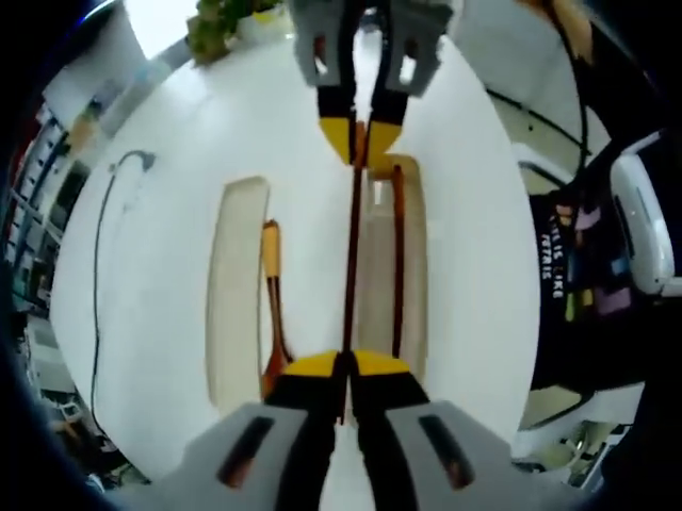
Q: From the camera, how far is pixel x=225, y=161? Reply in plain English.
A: Measured from the camera, pixel x=225, y=161 is 23.8 cm away.
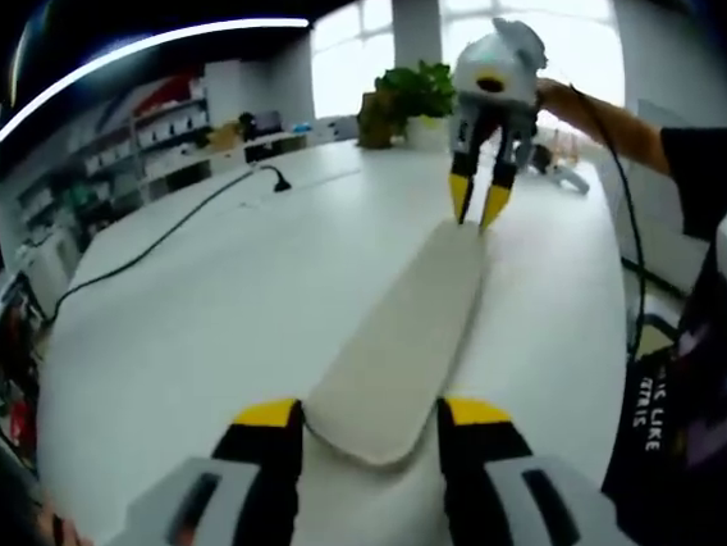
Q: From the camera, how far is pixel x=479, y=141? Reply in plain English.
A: Measured from the camera, pixel x=479, y=141 is 22.7 cm away.
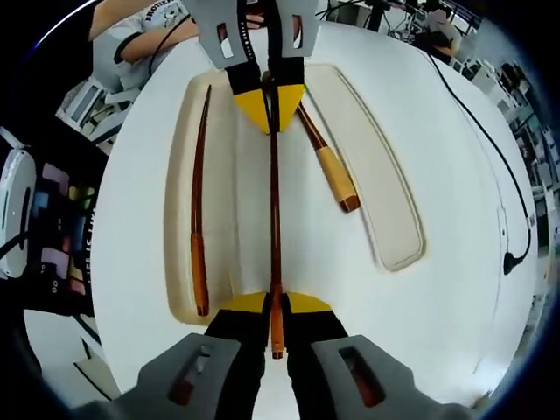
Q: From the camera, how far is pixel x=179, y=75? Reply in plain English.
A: Measured from the camera, pixel x=179, y=75 is 19.1 cm away.
